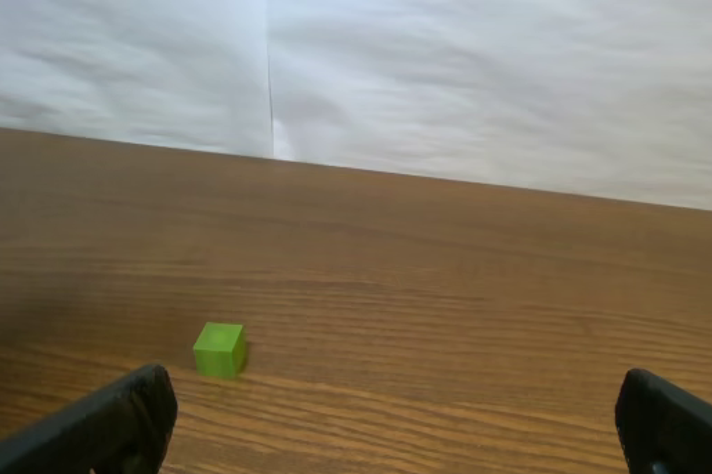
Prompt: distance left right from fingers to the green cube?
A) 121 mm to the right
B) 121 mm to the left
Response: B

Prompt: How much more forward travel do the fingers need to be level with the green cube?
A) 98 mm
B) 274 mm
C) 164 mm
Response: C

